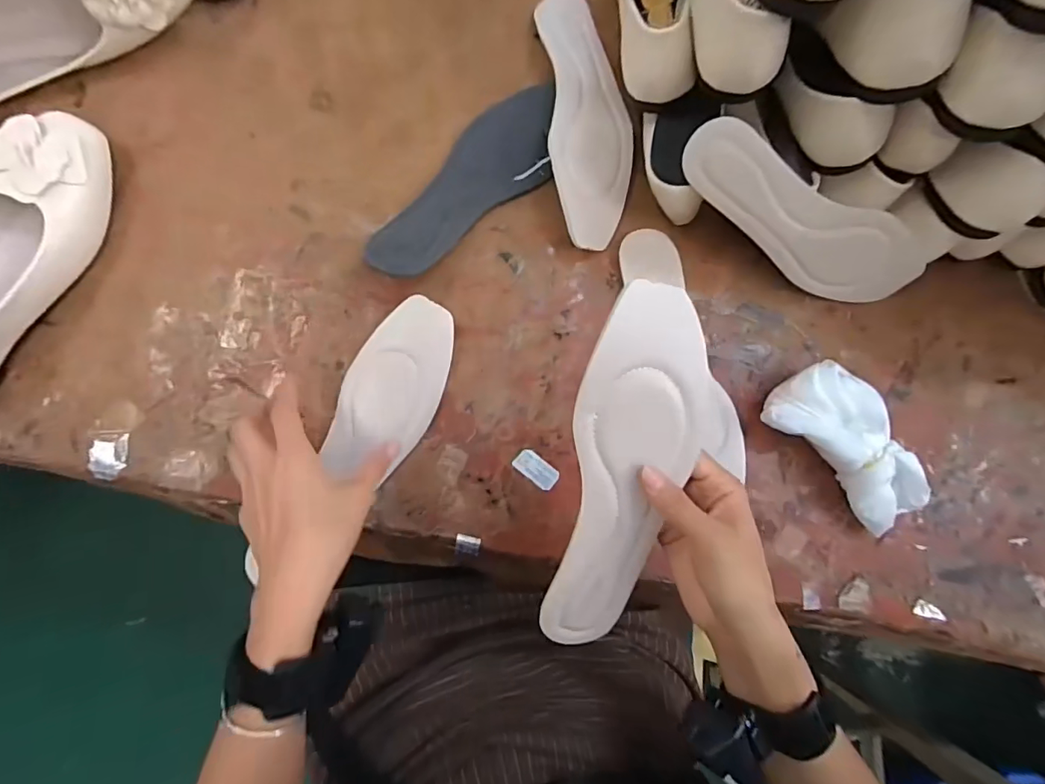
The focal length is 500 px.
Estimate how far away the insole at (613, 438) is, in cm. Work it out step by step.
Endpoints: (655, 281), (595, 641)
Actual span ≈ 23.2 cm
Span in pixels = √((655 − 595)² + (641 − 281)²) = 365 px
Distance = focal length × actual span ÷ span in pixels = 500 × 23.2 ÷ 365 = 31.8 cm
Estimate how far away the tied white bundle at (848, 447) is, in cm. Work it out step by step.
Endpoints: (791, 376), (919, 510)
Actual span ≈ 16.0 cm
Span in pixels = √((919 − 791)² + (510 − 376)²) = 185 px
Distance = focal length × actual span ÷ span in pixels = 500 × 16.0 ÷ 185 = 43.2 cm
